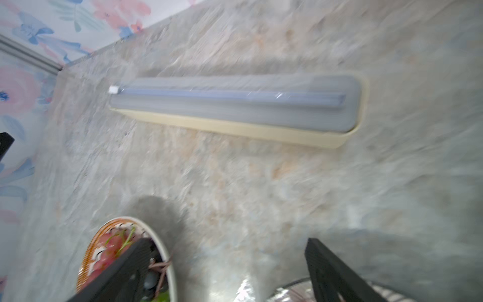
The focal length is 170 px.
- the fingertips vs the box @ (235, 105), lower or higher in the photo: lower
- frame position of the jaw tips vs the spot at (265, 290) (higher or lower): higher
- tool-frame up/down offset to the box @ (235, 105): up by 4 centimetres
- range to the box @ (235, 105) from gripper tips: 14 centimetres
